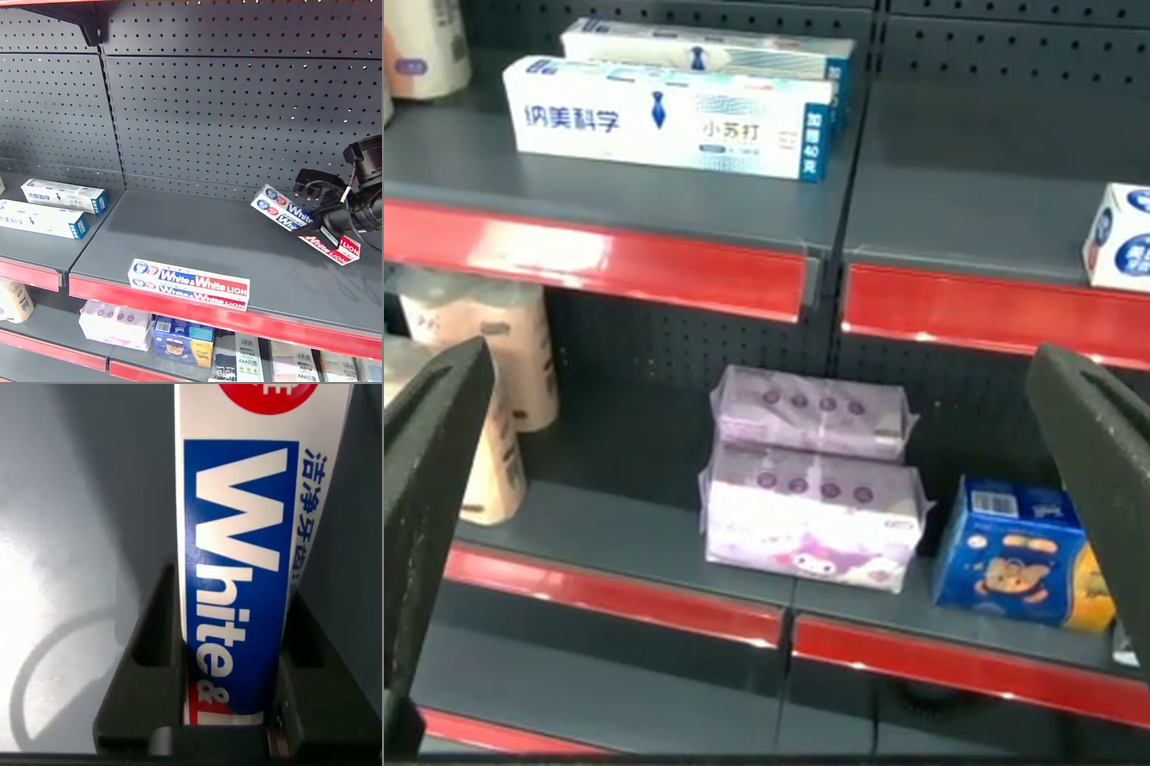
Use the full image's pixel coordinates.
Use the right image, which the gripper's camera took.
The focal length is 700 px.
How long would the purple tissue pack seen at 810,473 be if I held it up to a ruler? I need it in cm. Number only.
20.8
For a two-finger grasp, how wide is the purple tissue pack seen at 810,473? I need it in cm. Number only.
12.1
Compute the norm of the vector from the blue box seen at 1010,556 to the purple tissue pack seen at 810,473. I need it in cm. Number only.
19.2
